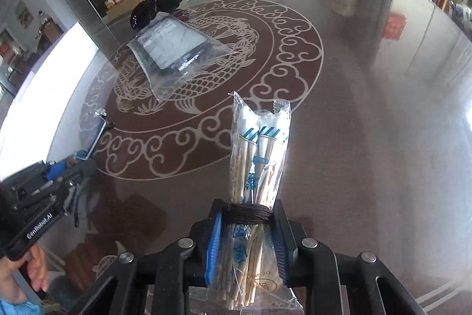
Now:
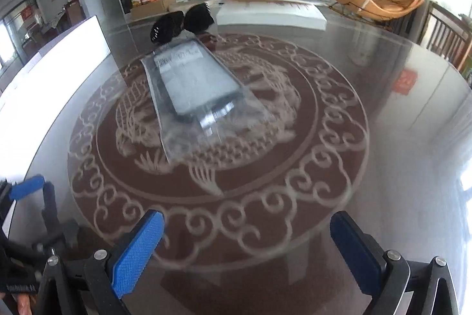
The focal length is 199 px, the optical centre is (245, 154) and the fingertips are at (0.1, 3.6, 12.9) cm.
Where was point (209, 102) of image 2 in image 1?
[185, 55]
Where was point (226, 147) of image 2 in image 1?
[201, 82]
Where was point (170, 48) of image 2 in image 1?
[149, 29]
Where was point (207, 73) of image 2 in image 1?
[181, 37]
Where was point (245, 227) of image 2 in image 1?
[220, 131]
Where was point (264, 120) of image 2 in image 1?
[230, 56]
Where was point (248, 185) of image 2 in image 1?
[221, 102]
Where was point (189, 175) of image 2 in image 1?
[175, 107]
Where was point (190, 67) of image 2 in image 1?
[167, 36]
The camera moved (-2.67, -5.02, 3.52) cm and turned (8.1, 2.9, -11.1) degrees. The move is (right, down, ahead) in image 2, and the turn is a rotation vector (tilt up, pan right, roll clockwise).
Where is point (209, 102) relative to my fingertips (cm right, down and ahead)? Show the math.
In image 1: (185, 55)
Lens distortion: too large to triangulate
Depth by eye ~ 17.8 cm
Right of the camera ~ -3.3 cm
Down from the camera ~ -4.8 cm
Offset = (right, down, depth) - fingertips = (-3.3, -4.8, 17.8) - (0.1, 3.6, 12.9) = (-3.4, -8.4, 4.9) cm
Would the fingertips close on that exact spot? no
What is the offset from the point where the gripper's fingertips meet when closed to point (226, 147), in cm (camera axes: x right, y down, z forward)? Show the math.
In image 1: (201, 82)
Lens distortion: too large to triangulate
Depth by eye ~ 16.3 cm
Right of the camera = (x - centre x) * depth / focal length = (226 - 245) * 16.3 / 199 = -1.6 cm
Down from the camera = (y - centre y) * depth / focal length = (147 - 154) * 16.3 / 199 = -0.6 cm
Offset = (right, down, depth) - fingertips = (-1.6, -0.6, 16.3) - (0.1, 3.6, 12.9) = (-1.7, -4.2, 3.4) cm
Would the fingertips close on that exact spot? no
